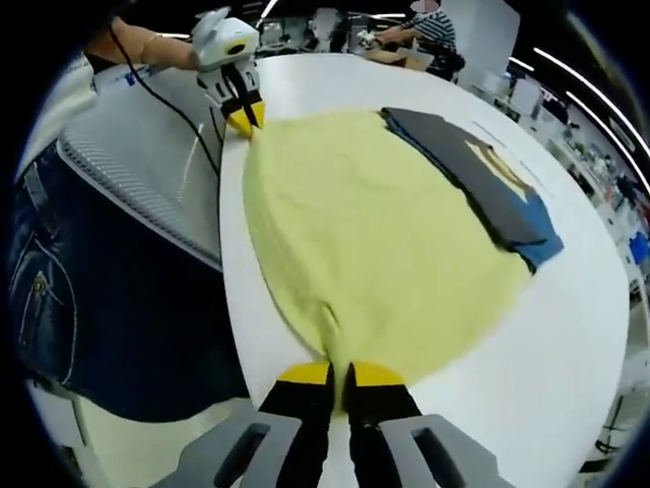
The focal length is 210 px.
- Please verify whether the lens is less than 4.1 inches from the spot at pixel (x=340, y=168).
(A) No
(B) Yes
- A
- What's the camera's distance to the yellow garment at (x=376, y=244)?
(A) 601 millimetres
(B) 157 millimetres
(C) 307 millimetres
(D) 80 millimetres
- B
